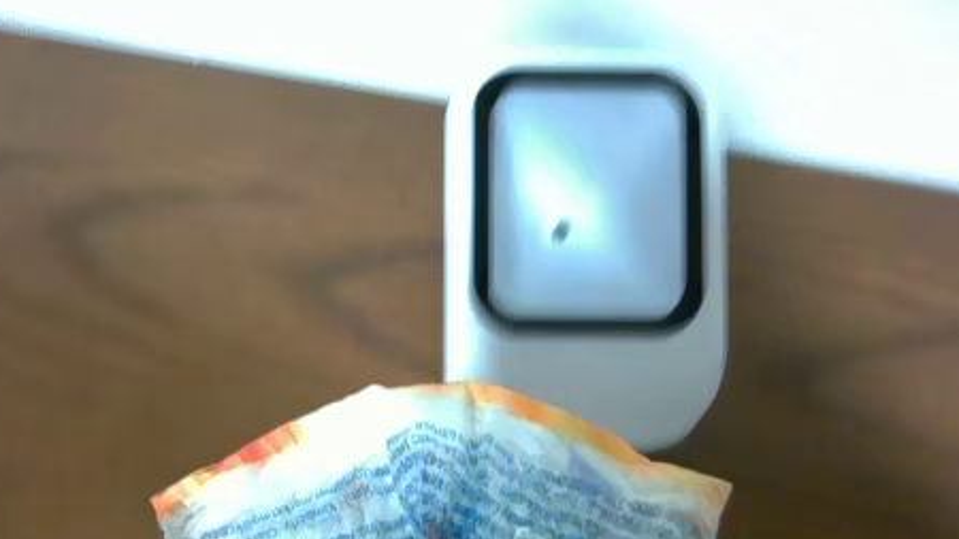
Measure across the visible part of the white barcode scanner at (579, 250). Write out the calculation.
Actual size ≈ 9.2 cm
Endpoints: (446, 250), (725, 250)
Size in pixels = 725 − 446 = 279 px
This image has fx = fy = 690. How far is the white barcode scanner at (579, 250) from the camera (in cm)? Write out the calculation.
Depth = focal length × actual size ÷ size in pixels = 690 × 9.2 ÷ 279 = 22.8 cm
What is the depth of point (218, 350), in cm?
28.5
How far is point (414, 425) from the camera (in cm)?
7.9
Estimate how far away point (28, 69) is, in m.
0.34
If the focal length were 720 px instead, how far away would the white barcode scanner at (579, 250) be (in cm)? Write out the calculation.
Depth = focal length × actual size ÷ size in pixels = 720 × 9.2 ÷ 279 = 23.7 cm
